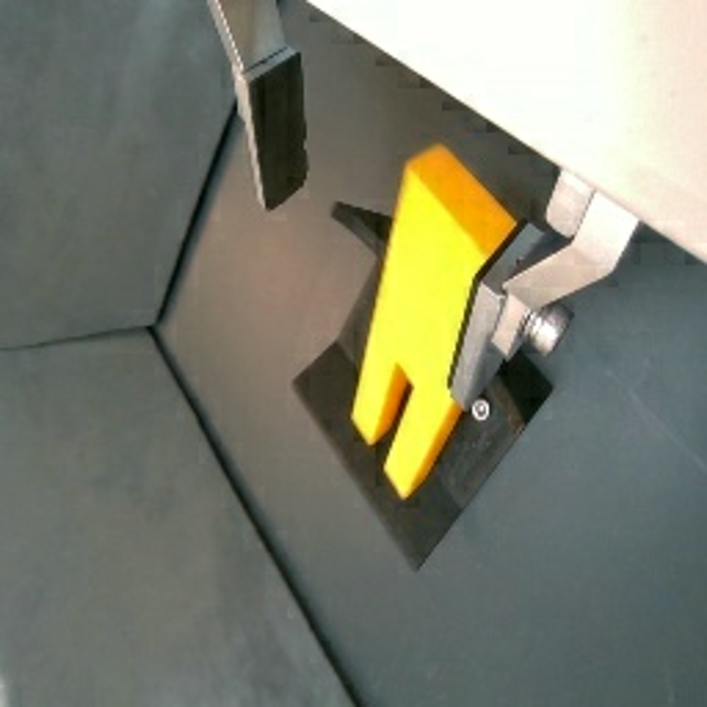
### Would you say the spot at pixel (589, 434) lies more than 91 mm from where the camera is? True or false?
True.

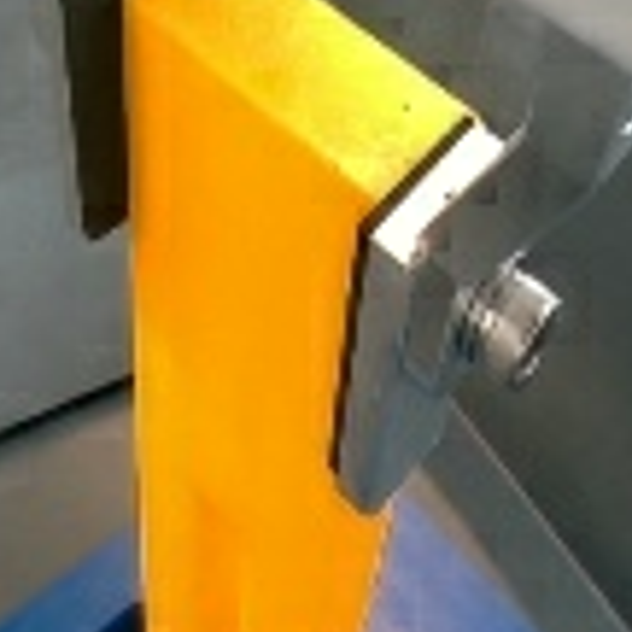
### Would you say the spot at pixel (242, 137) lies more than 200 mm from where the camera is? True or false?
False.

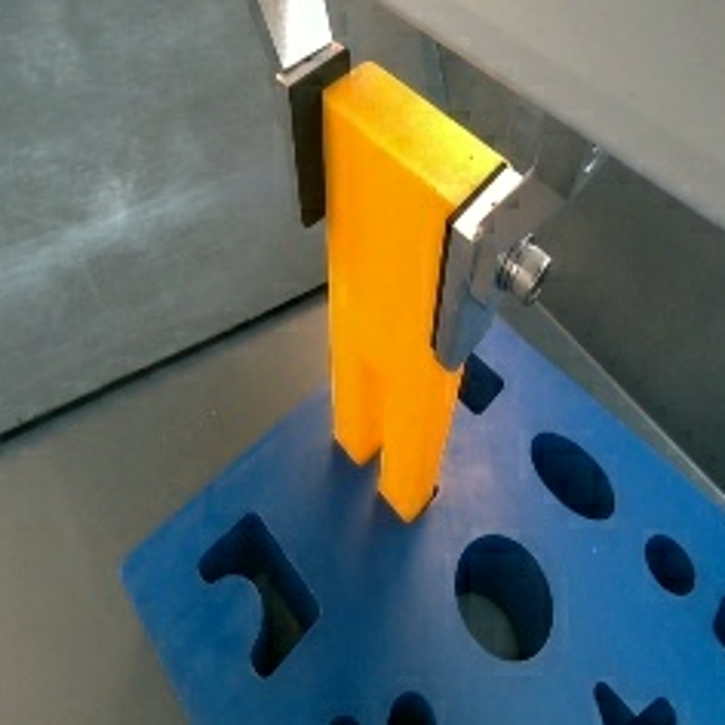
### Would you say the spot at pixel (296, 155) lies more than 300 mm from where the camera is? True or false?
False.

